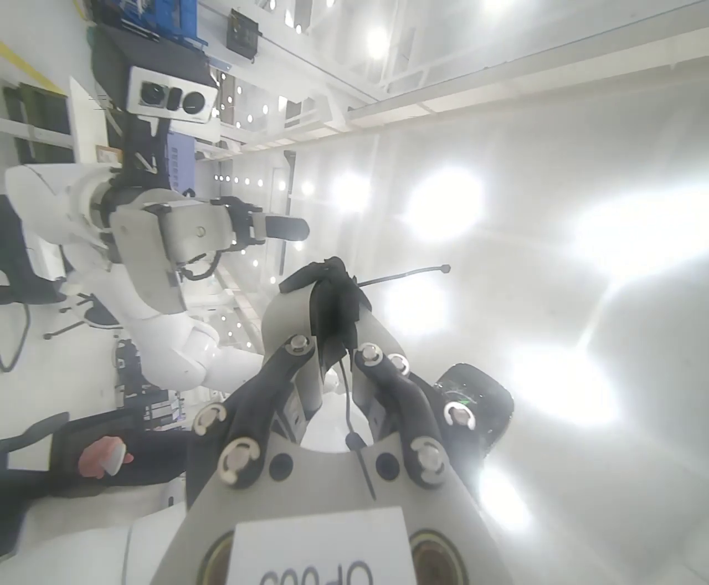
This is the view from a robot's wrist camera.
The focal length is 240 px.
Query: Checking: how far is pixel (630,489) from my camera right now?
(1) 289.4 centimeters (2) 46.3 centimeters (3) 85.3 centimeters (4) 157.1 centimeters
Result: 1
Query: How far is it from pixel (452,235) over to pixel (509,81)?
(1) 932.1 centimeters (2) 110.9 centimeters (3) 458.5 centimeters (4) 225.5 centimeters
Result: 4
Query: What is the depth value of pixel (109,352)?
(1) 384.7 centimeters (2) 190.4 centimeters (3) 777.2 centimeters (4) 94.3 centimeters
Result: 1
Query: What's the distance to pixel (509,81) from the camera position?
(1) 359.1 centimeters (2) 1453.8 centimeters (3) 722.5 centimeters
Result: 1
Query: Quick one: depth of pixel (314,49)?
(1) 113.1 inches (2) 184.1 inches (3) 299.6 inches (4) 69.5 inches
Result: 2
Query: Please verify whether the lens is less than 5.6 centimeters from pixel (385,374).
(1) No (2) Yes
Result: 1
